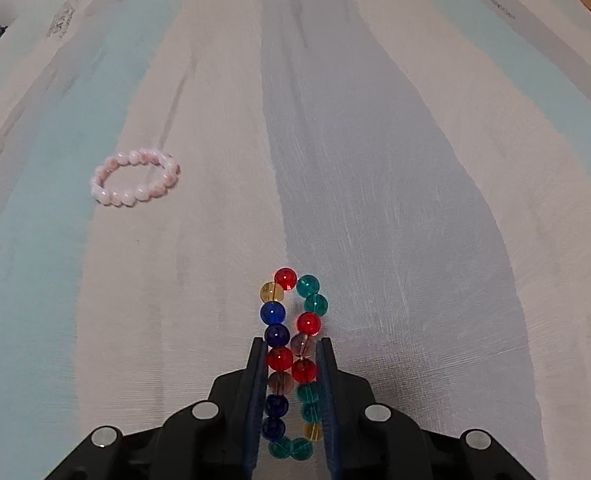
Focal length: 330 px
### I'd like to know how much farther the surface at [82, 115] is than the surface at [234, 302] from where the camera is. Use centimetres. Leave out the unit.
13

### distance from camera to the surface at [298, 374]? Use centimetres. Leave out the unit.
11

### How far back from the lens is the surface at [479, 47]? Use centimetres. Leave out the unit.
35

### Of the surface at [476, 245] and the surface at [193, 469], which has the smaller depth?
surface at [193, 469]

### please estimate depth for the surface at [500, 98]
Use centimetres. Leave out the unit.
28

